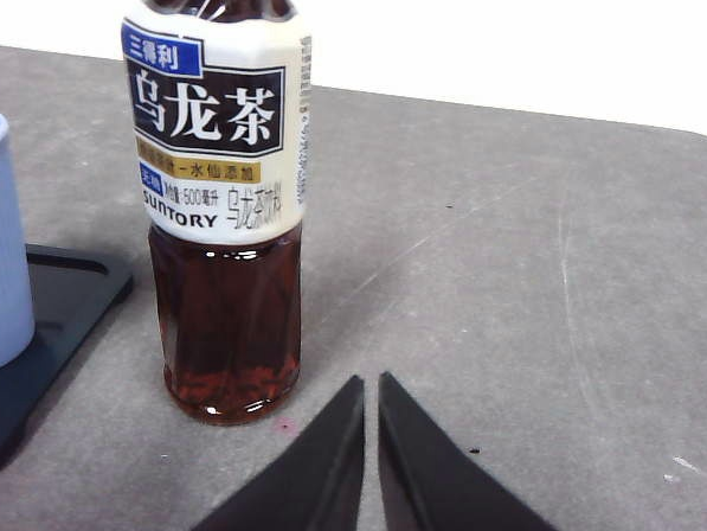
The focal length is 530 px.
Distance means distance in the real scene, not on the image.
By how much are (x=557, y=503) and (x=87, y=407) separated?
212 millimetres

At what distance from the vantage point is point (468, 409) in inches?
10.49

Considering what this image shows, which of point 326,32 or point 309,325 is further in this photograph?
point 326,32

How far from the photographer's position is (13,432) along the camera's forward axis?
0.226m

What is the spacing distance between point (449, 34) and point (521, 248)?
0.344 metres

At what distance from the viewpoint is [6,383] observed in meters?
0.246

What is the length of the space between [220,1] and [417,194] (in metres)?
0.313

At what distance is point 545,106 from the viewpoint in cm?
66.5

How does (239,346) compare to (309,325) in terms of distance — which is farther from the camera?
(309,325)

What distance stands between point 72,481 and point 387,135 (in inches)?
17.00

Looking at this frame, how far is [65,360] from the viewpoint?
25.9 cm

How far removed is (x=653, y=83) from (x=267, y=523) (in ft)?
2.379

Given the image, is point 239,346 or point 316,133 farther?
point 316,133

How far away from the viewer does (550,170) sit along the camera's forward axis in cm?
52.5

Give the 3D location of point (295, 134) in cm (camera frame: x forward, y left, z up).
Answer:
(18.1, 2.0, 4.4)

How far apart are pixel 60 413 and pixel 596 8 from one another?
2.106ft

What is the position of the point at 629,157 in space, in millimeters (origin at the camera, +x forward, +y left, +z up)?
(577, -301, 118)

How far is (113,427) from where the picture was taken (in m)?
0.240

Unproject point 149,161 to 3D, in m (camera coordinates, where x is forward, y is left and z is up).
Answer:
(0.181, 0.068, 0.035)

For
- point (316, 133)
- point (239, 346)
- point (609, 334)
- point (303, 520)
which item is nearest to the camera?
point (303, 520)

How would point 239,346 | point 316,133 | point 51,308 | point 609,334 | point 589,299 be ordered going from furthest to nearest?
1. point 316,133
2. point 589,299
3. point 609,334
4. point 51,308
5. point 239,346

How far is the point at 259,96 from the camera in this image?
164 millimetres

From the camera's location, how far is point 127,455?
22.9 centimetres
